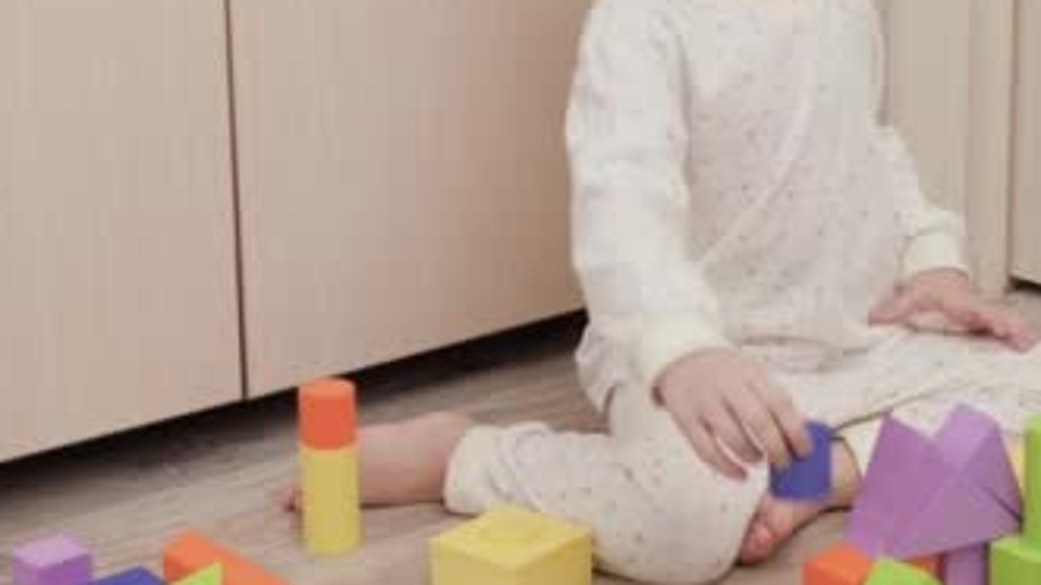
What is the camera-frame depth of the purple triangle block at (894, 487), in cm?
121.8
